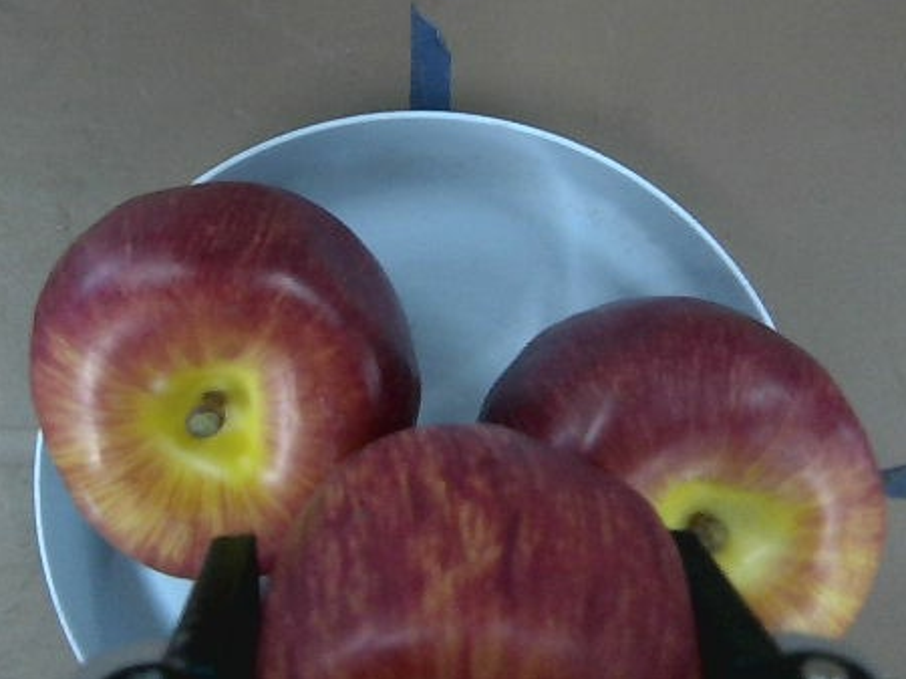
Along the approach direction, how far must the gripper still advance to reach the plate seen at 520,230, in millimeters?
72 millimeters

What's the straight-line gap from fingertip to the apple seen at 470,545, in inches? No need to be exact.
2 inches

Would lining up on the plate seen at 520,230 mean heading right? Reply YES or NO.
YES

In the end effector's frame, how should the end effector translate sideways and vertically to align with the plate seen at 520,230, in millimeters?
21 millimeters right and 54 millimeters up

